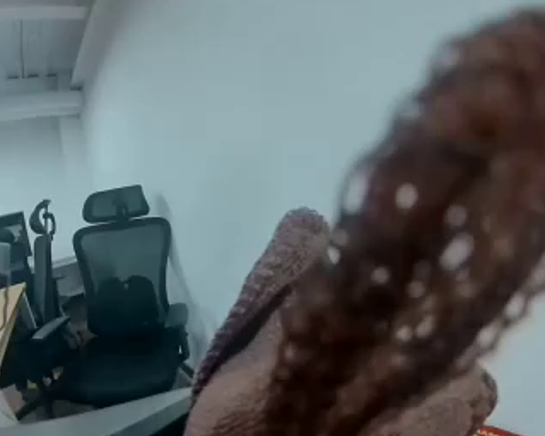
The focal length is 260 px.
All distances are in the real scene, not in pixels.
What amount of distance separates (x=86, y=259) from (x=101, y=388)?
0.62 meters

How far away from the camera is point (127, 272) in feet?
3.38

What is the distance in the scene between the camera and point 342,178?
0.54 meters

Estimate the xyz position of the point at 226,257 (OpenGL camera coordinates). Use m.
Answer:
(-0.153, -0.129, -0.841)

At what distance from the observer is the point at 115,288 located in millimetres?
1004

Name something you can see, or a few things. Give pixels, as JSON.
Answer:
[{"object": "cloth", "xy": [424, 286]}]

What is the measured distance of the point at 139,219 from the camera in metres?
1.10

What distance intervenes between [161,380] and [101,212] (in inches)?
31.58

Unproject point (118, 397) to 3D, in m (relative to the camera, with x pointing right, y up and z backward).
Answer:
(-0.498, -0.574, -0.616)

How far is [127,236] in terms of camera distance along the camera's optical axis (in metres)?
1.06

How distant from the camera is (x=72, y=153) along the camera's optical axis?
2.24m

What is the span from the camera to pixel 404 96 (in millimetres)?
446

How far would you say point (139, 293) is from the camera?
1027mm
